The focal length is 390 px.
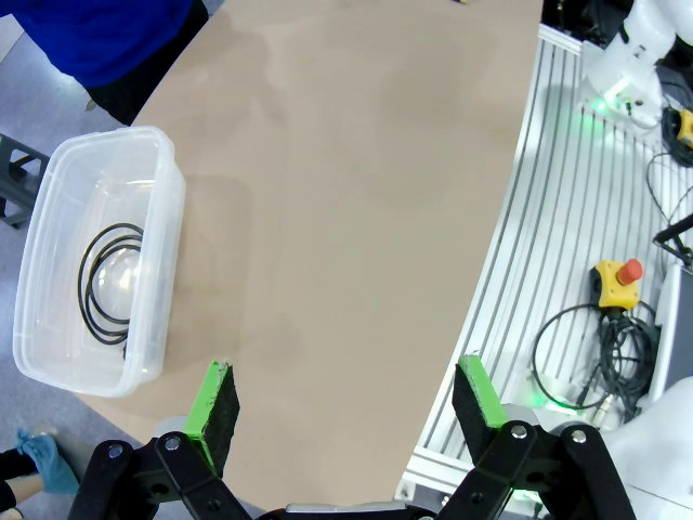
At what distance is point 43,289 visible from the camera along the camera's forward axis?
1.420 ft

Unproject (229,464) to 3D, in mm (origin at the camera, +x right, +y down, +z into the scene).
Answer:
(-149, 252, 448)

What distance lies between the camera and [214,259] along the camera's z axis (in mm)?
510

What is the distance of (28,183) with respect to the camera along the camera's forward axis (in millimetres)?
1529

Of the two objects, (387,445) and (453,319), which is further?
(453,319)

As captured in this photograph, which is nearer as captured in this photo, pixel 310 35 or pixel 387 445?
pixel 387 445

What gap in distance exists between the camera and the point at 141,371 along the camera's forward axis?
0.390 m

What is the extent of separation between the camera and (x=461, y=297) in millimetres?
487

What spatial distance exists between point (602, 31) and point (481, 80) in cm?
163.2

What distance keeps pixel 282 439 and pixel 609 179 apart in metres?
0.776

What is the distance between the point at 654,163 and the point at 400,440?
0.823 meters

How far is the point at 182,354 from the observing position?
0.483m

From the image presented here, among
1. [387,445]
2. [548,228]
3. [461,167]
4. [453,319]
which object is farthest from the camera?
[548,228]

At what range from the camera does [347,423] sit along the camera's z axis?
0.456 metres

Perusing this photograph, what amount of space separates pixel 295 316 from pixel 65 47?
0.657 meters

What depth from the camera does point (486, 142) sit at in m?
0.537

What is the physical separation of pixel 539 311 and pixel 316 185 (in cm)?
43.1

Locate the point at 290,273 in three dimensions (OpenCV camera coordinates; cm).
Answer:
(-6.9, 0.7, 50.2)

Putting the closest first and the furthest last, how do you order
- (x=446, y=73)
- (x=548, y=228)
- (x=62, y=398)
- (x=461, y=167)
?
1. (x=461, y=167)
2. (x=446, y=73)
3. (x=548, y=228)
4. (x=62, y=398)

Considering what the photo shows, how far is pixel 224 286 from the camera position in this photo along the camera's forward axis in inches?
19.73

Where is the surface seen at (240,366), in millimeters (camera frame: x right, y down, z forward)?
(-131, 125, 477)

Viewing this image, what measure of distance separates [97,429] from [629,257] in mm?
1858

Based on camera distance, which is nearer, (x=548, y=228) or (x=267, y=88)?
(x=267, y=88)
